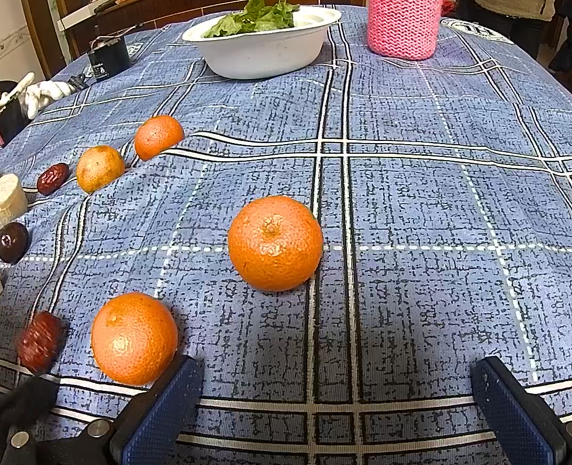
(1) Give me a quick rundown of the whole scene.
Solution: Several round orange fruits and some dark reddish, date-like items are spread over a patterned cloth. Further back there's a bowl with leafy greens and a pink item. Two dark gripper fingers show at the bottom edge.
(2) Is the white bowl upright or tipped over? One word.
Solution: Upright
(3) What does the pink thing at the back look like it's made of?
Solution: Knitted or woven yarn
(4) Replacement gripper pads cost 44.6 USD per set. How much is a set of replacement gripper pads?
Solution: 44.6 USD
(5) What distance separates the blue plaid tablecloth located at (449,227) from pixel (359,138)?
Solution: Around 8.6 centimeters, point to point.
